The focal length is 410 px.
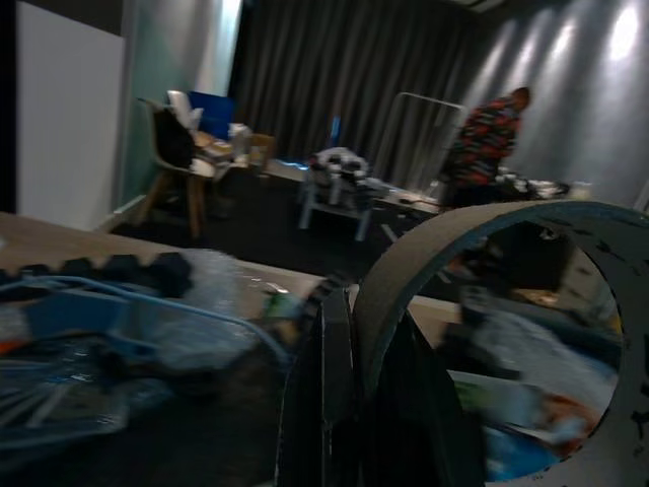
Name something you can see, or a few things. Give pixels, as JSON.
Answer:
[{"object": "patterned shirt", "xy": [487, 133]}]

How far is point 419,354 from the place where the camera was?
0.072 meters

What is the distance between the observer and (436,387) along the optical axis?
6.8 cm

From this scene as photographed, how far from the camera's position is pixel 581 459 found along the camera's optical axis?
112 mm

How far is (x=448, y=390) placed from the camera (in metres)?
0.069

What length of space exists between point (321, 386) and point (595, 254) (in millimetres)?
75

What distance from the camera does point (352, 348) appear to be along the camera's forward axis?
0.254 feet

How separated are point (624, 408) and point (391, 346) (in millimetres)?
80

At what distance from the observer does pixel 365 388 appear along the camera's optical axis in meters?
0.070

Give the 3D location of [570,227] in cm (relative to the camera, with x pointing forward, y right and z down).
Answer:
(9.2, 5.5, -0.2)

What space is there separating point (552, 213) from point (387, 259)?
3.4cm

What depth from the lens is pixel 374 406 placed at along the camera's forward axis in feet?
0.225

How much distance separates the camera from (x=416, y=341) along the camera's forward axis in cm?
7.5

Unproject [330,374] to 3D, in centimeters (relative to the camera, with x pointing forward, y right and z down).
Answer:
(7.0, 0.1, 2.3)
